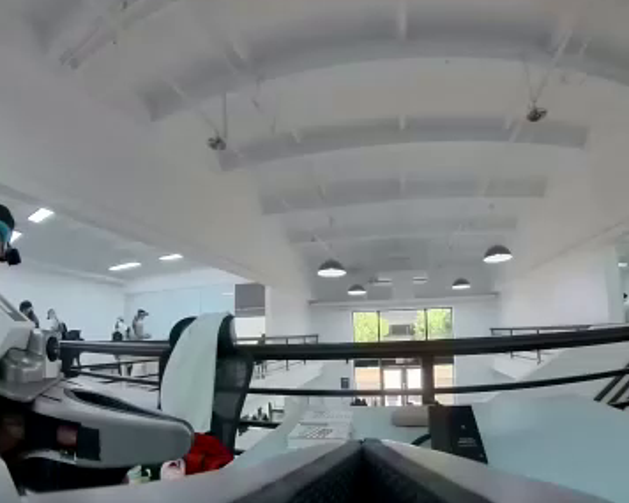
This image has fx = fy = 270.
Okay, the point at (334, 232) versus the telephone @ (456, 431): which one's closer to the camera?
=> Of the point at (334, 232) and the telephone @ (456, 431), the camera is closer to the telephone @ (456, 431).
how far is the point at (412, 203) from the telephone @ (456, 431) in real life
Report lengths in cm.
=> The telephone @ (456, 431) and the point at (412, 203) sit about 501.5 cm from each other.
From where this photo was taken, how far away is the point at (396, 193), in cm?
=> From the lens, the point at (396, 193) is about 487.9 cm away.
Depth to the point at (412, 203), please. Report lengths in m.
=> The camera is separated from the point at (412, 203) by 5.034 m.
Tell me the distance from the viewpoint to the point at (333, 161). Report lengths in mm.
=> The range from the camera to the point at (333, 161) is 4355 mm.
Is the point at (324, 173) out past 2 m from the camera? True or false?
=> True
